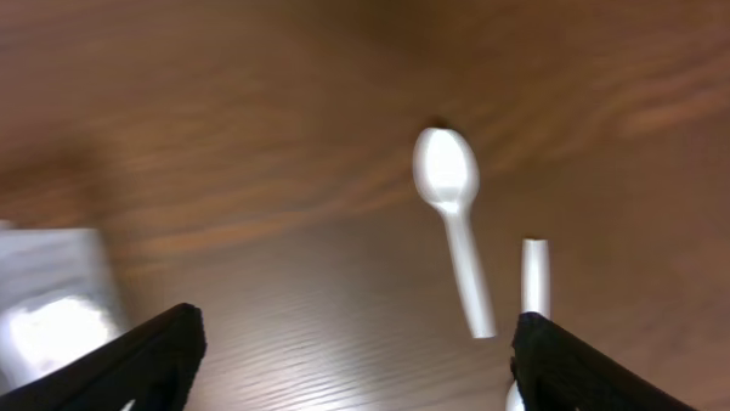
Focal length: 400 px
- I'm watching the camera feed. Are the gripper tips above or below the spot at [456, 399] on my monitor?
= above
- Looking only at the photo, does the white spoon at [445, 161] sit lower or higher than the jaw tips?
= higher
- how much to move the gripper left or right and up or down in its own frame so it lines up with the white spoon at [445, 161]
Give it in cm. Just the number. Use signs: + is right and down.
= [6.8, 3.2]
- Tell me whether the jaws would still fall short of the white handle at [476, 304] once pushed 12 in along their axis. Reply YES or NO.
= NO
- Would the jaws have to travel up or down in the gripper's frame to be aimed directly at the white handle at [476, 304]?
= down
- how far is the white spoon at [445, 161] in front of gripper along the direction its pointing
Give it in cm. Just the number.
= 22.0
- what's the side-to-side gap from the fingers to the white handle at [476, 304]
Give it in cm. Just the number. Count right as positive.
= 9.5
